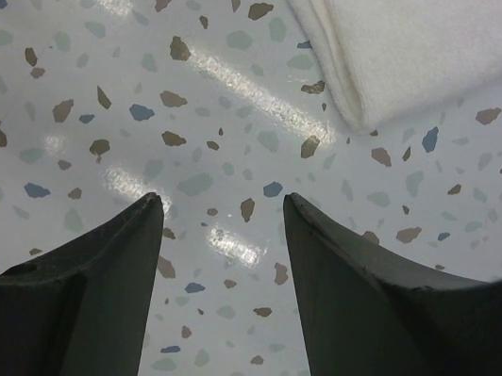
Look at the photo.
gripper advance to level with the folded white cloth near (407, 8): 17 cm
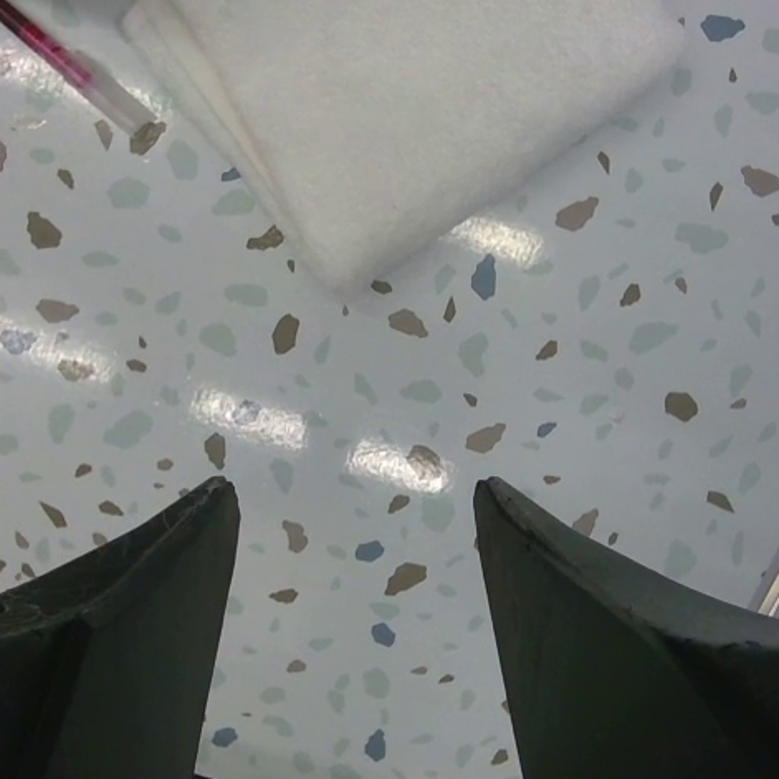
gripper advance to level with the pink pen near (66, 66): 23 cm
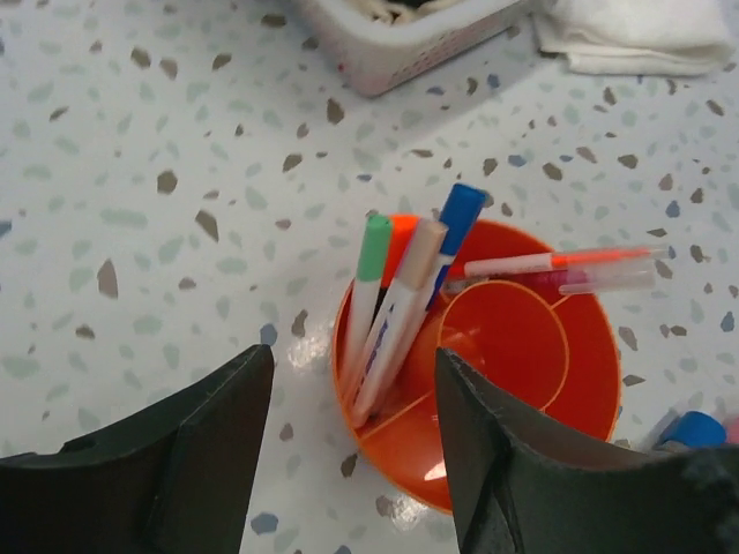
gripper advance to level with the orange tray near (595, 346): 6 cm
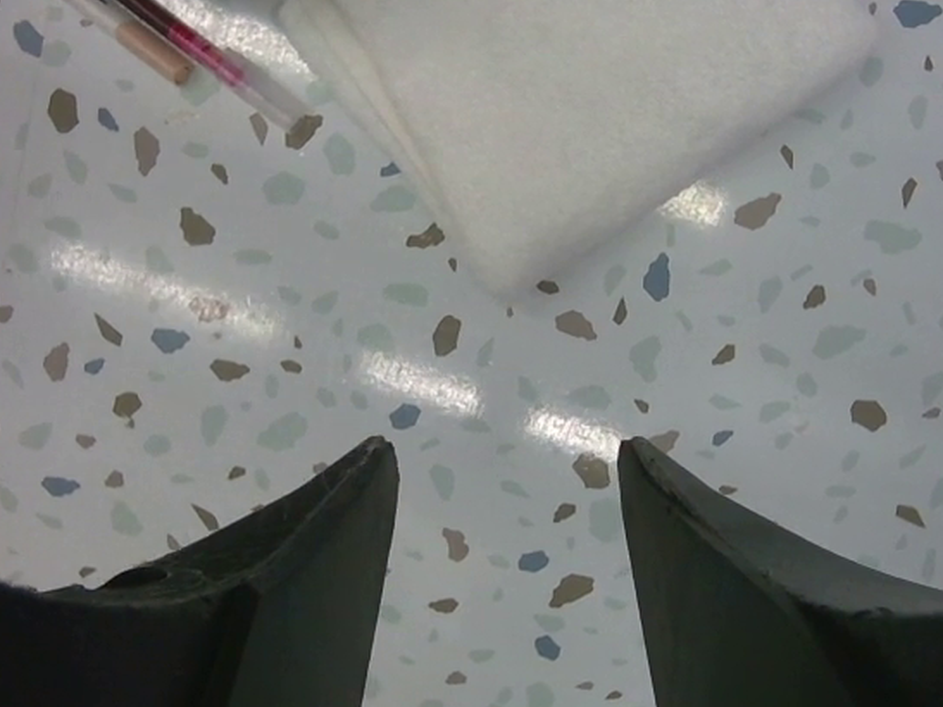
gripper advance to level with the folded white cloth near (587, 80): 17 cm
